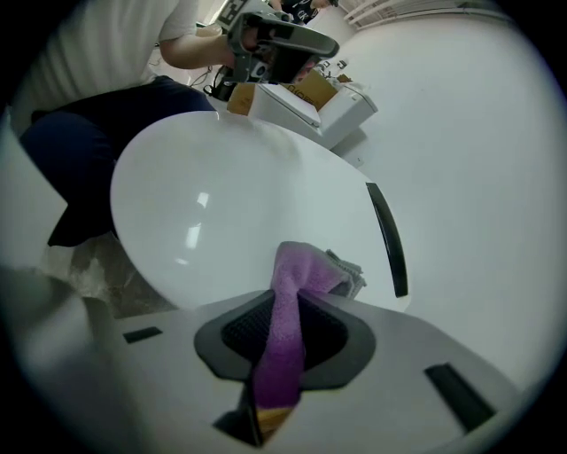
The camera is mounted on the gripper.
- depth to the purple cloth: 3.9 inches
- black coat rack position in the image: black coat rack not visible
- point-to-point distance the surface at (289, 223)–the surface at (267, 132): 7.1 inches
